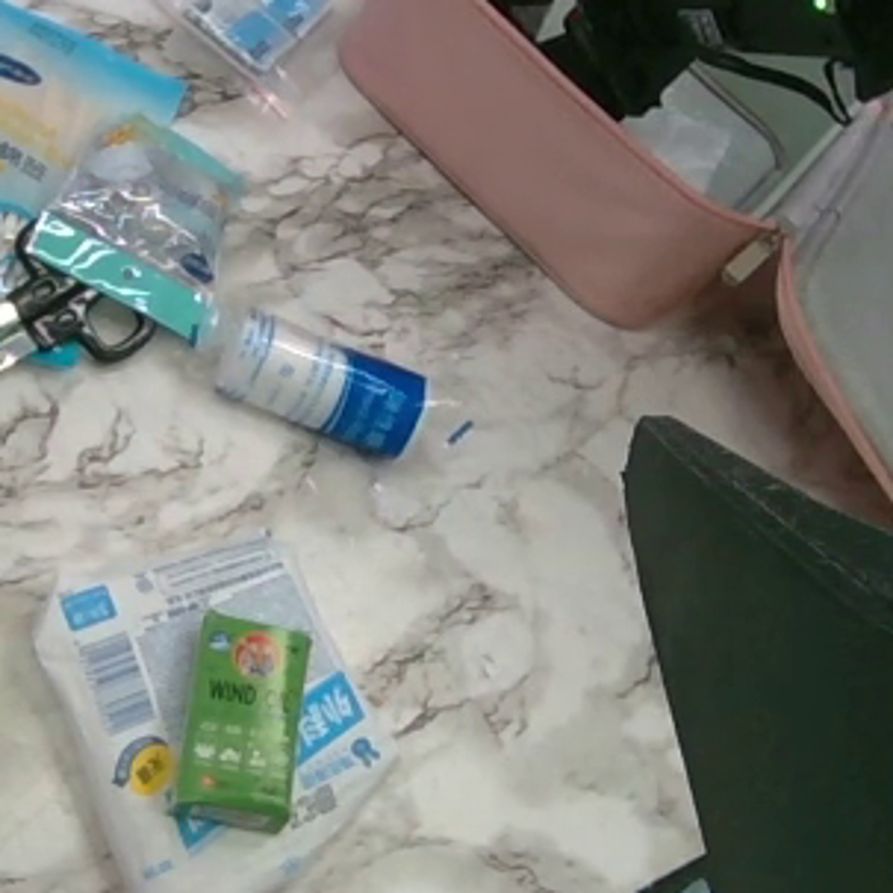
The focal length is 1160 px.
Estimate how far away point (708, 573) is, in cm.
11.5
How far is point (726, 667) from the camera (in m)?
0.110
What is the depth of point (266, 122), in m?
0.549
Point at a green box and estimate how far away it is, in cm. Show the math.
Location: (251, 664)
Edges: (230, 824), (257, 623)
Size in pixels = √((257 - 230)² + (824 - 623)²) = 203 px
Physical size ≈ 5.8 cm
Depth = focal length · physical size / size in pixels = 1160 · 5.8 / 203 = 33.1 cm
